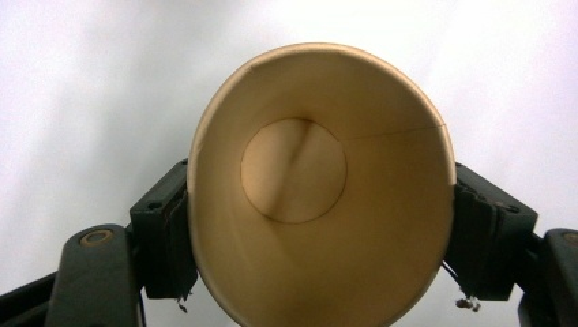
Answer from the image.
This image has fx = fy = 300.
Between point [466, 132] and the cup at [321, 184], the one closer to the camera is the cup at [321, 184].
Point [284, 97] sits 10 cm from the camera.
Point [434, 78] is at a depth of 17 cm.
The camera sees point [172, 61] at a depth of 16 cm.
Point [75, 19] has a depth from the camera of 15 cm.
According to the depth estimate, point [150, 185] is 16 cm from the camera.
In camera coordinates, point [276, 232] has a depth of 14 cm.
